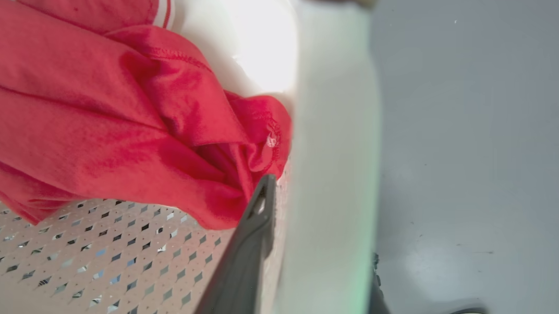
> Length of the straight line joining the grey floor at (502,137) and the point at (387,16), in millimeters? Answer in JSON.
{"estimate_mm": 276}
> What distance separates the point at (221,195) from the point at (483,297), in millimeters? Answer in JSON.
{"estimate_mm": 654}
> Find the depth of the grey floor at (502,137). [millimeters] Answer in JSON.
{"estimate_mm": 411}
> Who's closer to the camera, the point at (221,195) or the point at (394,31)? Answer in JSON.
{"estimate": "point at (221,195)"}
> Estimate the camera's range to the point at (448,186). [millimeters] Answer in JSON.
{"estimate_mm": 455}
